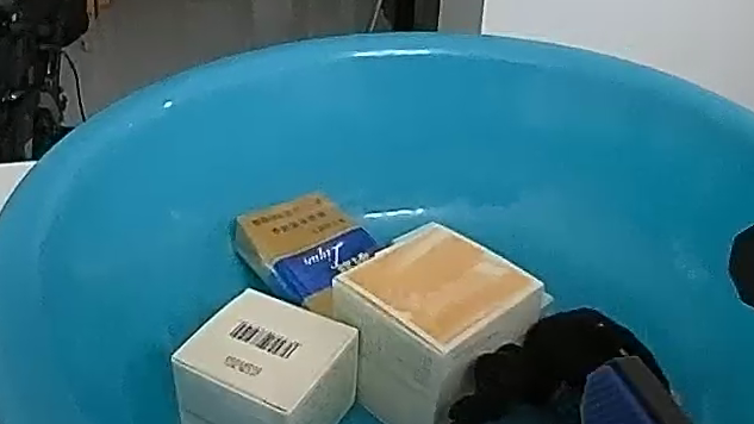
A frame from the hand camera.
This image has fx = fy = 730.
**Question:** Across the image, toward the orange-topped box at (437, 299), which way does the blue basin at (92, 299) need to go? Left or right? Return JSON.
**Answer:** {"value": "right"}

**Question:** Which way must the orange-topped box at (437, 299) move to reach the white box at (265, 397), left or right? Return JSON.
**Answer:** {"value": "left"}

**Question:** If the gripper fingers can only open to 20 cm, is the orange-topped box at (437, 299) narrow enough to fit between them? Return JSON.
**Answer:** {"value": true}

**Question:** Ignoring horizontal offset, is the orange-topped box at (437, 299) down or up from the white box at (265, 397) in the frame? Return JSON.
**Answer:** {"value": "up"}

